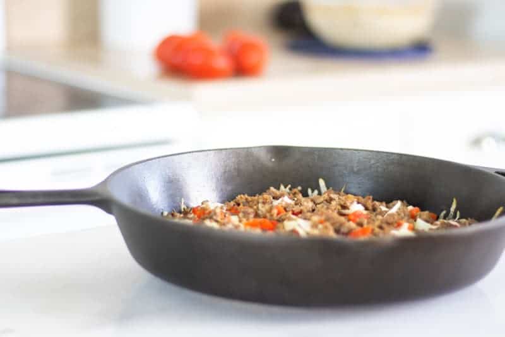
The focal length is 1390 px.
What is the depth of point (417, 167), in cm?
113.2
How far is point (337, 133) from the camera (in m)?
1.864
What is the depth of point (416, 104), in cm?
194.3
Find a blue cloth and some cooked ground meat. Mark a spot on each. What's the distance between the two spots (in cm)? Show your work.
Blue cloth: pixel (357, 54), depth ≈ 209.2 cm
Cooked ground meat: pixel (319, 215), depth ≈ 105.5 cm
Gap across the image ≈ 23.4 cm
Depth gap = 209.2 - 105.5 = 103.7 cm
Straight-line distance = √(gap across the image² + depth gap²) = √(23.4² + 103.7²) = 106.3 cm
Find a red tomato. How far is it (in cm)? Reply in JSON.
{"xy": [207, 64], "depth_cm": 179.0}
